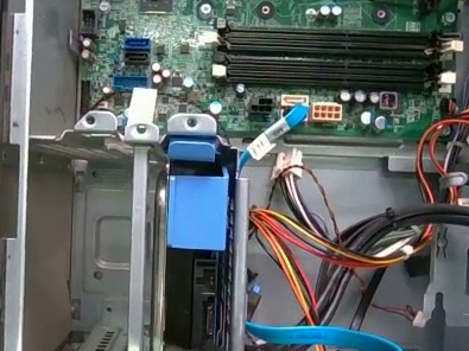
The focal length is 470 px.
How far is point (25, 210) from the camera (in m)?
0.161
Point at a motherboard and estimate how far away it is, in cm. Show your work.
Location: (235, 5)
Edge pixels: (82, 20), (456, 20)
Size in pixels = 456 - 82 = 374 px
Real size ≈ 24.1 cm
Distance = focal length · real size / size in pixels = 470 · 24.1 / 374 = 30.3 cm
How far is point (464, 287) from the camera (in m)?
0.262
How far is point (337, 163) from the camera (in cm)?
31.5
